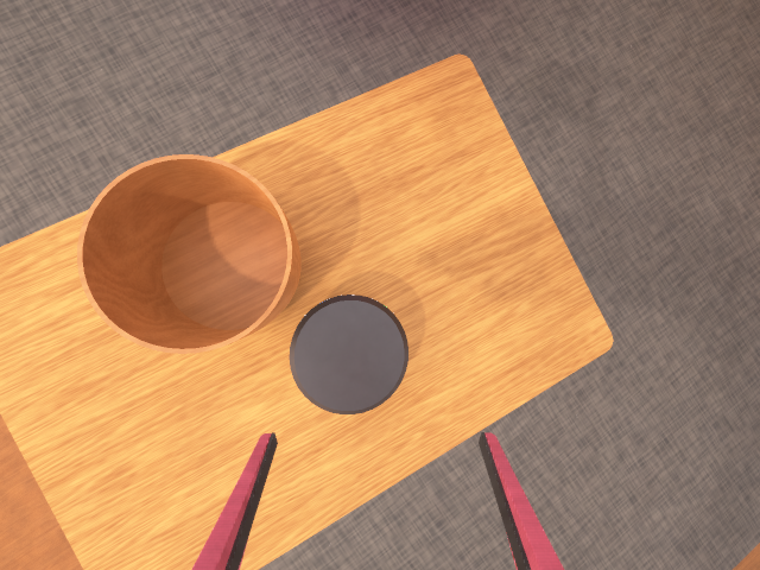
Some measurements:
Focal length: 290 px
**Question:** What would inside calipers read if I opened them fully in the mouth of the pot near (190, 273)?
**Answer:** 11 cm

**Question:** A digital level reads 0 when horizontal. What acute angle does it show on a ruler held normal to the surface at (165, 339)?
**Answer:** 1 deg

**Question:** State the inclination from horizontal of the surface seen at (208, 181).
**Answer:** 87 deg

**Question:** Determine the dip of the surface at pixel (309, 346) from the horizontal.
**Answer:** 0 deg

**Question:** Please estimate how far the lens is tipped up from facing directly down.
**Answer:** 7 deg

